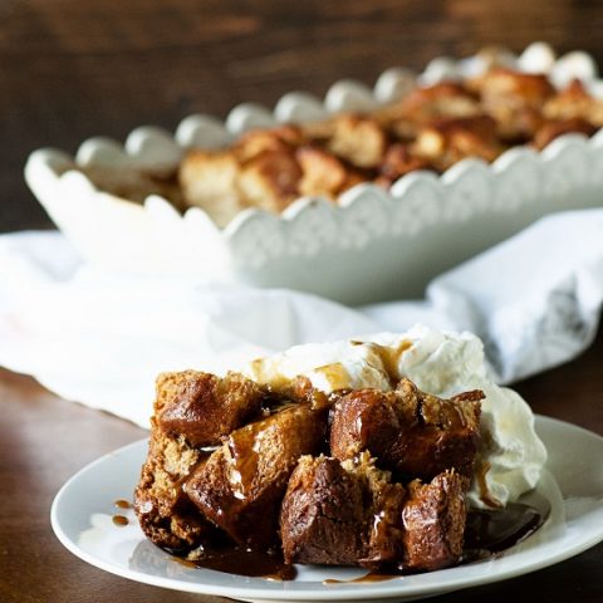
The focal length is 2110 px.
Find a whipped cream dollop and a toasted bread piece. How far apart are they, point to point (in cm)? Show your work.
Whipped cream dollop: pixel (437, 378), depth ≈ 66.1 cm
Toasted bread piece: pixel (408, 430), depth ≈ 62.4 cm
Difference in the image plane ≈ 1.8 cm
Depth difference = 66.1 - 62.4 = 3.7 cm
Distance = √(difference in the image plane² + depth difference²) = √(1.8² + 3.7²) = 4.1 cm
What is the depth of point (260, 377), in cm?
65.8
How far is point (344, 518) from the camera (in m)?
0.61
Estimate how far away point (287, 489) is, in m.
0.62
